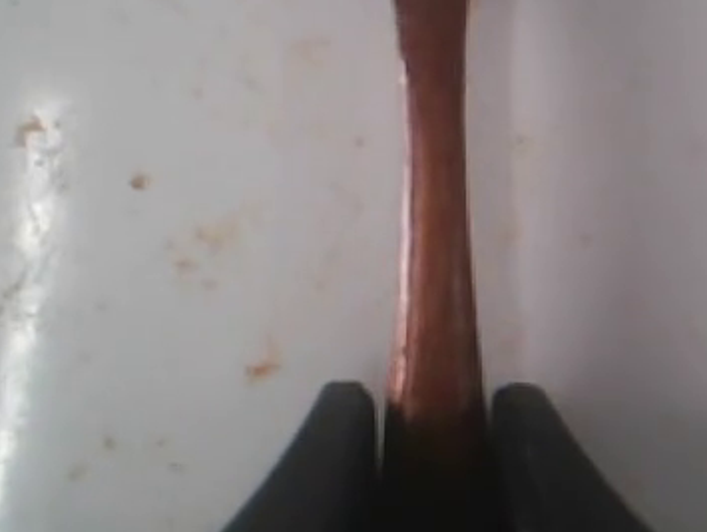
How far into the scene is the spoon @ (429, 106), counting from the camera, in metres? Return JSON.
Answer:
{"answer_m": 0.11}
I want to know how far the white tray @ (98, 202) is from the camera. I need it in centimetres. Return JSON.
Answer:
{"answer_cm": 13}
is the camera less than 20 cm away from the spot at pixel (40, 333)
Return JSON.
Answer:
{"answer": true}
